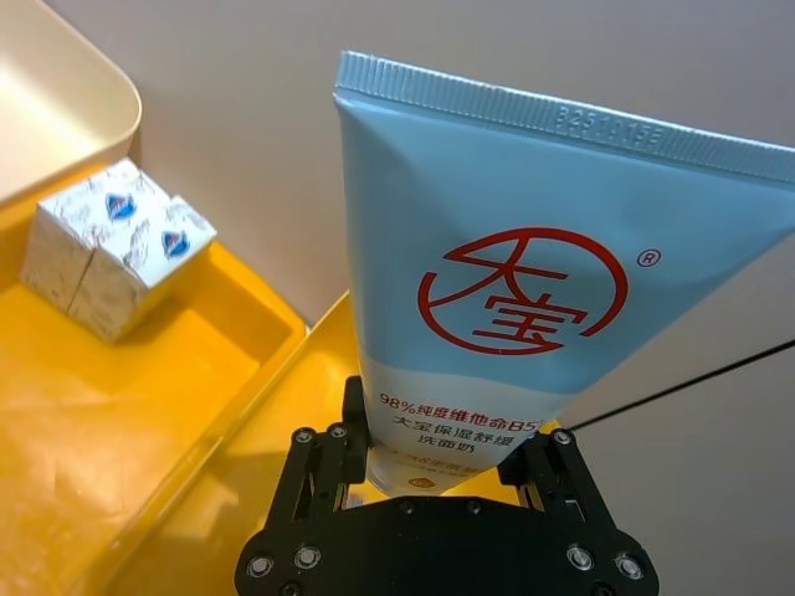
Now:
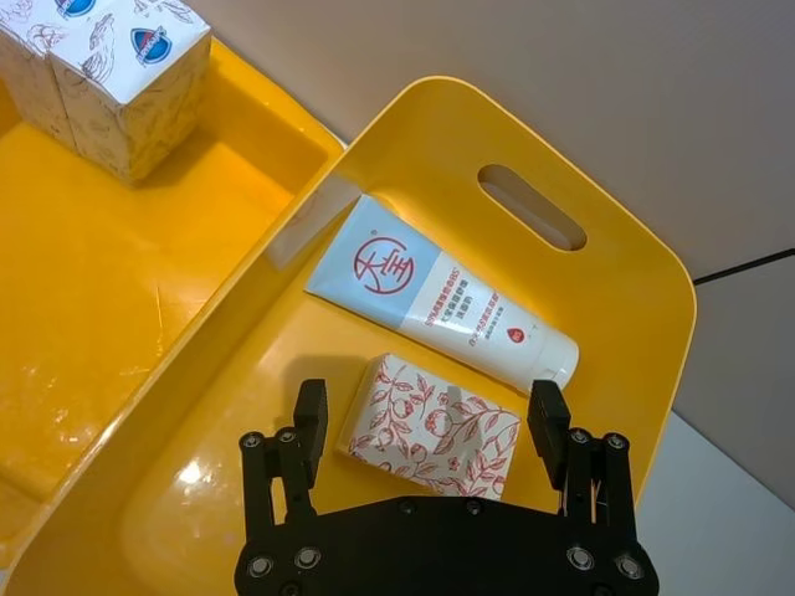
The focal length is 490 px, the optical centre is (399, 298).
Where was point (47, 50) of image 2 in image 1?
[96, 244]
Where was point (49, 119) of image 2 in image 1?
[54, 286]
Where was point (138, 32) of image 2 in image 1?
[167, 235]
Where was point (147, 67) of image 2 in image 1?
[170, 261]
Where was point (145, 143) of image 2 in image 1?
[141, 311]
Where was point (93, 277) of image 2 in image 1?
[62, 426]
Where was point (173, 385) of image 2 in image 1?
[164, 523]
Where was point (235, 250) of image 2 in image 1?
[196, 402]
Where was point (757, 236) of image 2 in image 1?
[602, 399]
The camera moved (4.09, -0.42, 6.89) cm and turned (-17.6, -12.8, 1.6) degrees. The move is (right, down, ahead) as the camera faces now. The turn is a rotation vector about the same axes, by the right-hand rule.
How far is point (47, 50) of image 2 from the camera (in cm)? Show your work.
Same point in image 1: (96, 244)
Lens distortion: small
Without the rotation = (96, 244) rotated by (17.6, 12.8, -1.6) degrees = (211, 103)
Shift in x = 211 - 47 = 164 px
Pixels from centre = 211 - 399 = -188 px
Depth = (focal length * move right - pixels from centre * move ahead) / shift = (490 * 4.09 - (-188) * 6.89) / 164 = (2004.1 - (-1295.32)) / 164 = 3299.42 / 164 = 20.1 cm
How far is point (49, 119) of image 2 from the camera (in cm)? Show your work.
Same point in image 1: (54, 286)
Lens distortion: small
Without the rotation = (54, 286) rotated by (17.6, 12.8, -1.6) degrees = (183, 148)
Shift in x = 183 - 49 = 134 px
Pixels from centre = 183 - 399 = -216 px
Depth = (focal length * move right - pixels from centre * move ahead) / shift = (490 * 4.09 - (-216) * 6.89) / 134 = (2004.1 - (-1488.24)) / 134 = 3492.34 / 134 = 26.1 cm
